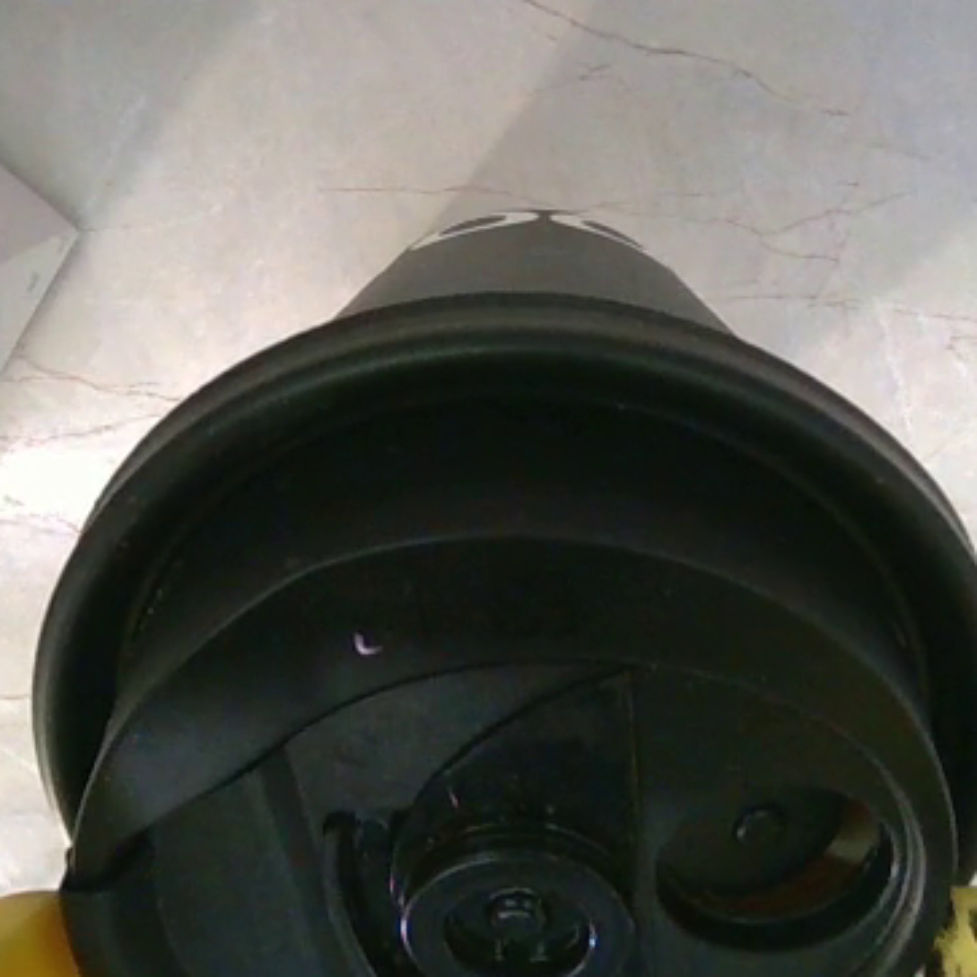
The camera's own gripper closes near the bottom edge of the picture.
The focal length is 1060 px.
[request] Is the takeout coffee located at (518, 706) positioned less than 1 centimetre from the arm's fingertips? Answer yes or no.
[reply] no
